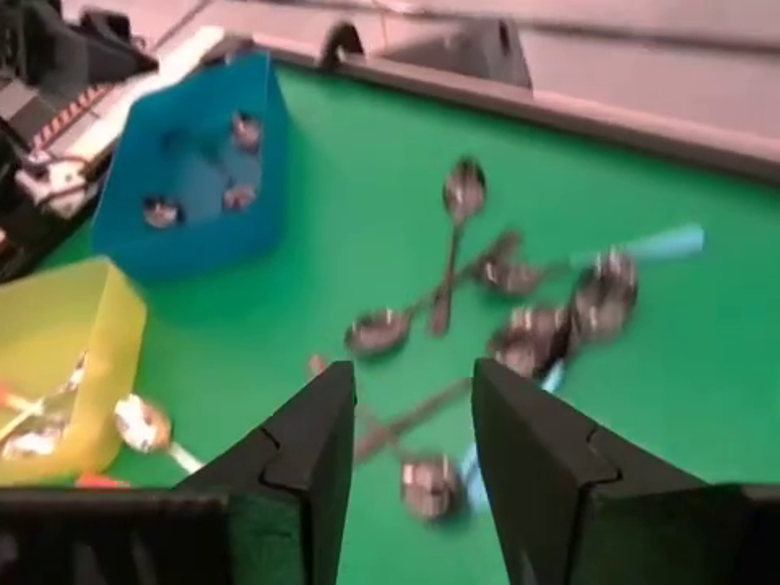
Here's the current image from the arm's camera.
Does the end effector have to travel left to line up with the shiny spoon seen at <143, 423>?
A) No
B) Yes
B
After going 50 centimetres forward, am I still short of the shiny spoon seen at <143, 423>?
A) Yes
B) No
B
